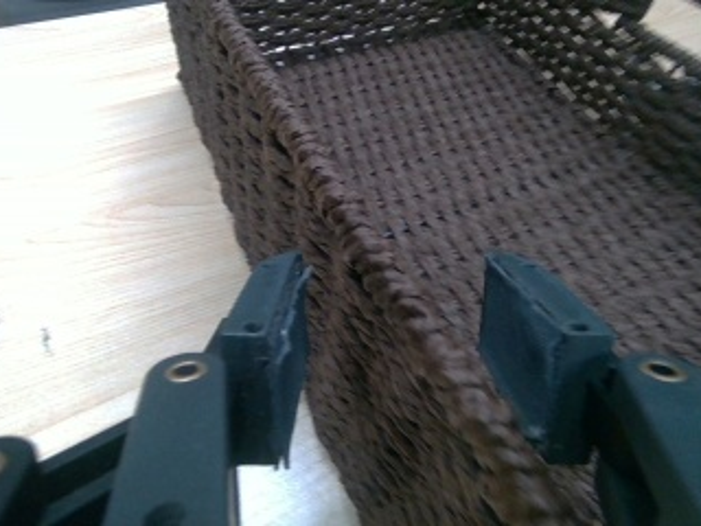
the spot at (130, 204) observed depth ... 26.2 cm
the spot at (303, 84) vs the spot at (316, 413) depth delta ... 13.3 cm
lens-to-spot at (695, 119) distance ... 26.9 cm
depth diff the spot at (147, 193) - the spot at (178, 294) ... 3.9 cm
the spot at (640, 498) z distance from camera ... 6.1 cm
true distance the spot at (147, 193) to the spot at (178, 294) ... 7.4 cm
